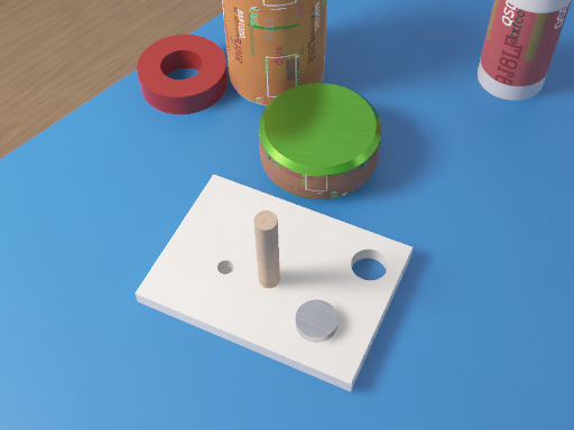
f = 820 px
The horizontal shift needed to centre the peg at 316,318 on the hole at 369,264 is 5.4 centimeters.
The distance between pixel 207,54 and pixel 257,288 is 20.7 centimeters.
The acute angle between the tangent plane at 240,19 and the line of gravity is 0 deg.
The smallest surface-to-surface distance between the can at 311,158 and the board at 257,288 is 1.1 centimeters.
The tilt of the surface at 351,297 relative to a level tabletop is 0 deg.
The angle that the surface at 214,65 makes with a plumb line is 90 deg.
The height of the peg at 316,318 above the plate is 0.6 centimeters.
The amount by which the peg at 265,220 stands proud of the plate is 6.5 centimeters.
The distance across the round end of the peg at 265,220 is 1.4 centimeters.
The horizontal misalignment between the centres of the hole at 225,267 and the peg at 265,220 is 3.0 centimeters.
